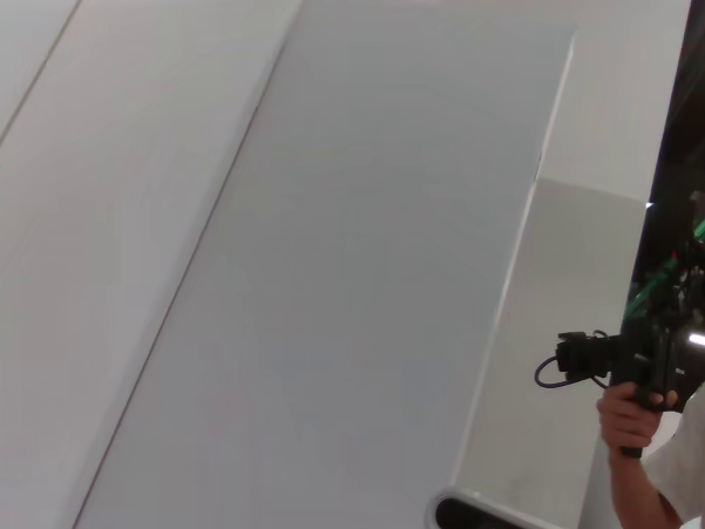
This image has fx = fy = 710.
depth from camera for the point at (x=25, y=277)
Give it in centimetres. 58.6
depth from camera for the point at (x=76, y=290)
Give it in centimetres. 66.3
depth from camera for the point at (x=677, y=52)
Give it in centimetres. 214.6
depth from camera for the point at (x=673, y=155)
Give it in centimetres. 524.7
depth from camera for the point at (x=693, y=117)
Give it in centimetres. 483.8
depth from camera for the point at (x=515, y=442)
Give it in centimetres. 182.1
